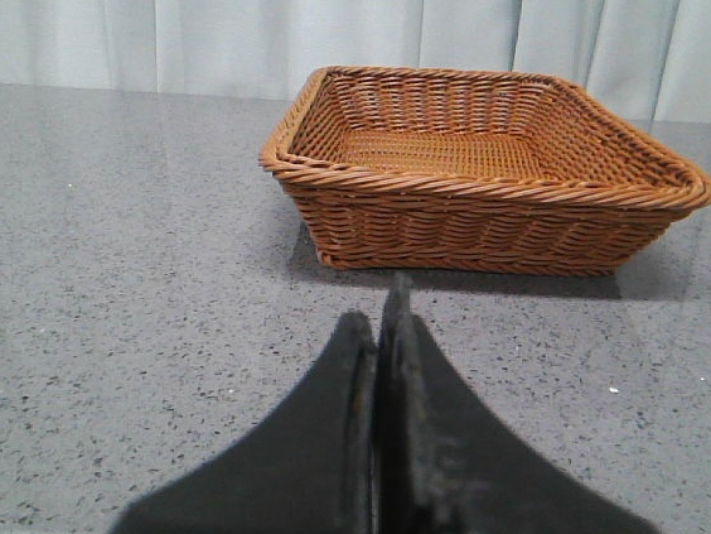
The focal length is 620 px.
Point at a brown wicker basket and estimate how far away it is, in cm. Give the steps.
Location: (487, 220)
Endpoints: (262, 165), (708, 177)
Apparent size = √((708 - 262)² + (177 - 165)²) = 446 px
Physical size ≈ 23.6 cm
Depth = focal length × physical size / apparent size = 620 × 23.6 / 446 = 32.8 cm
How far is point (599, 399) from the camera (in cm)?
25.9
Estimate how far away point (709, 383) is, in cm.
27.4
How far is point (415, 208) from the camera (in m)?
0.315
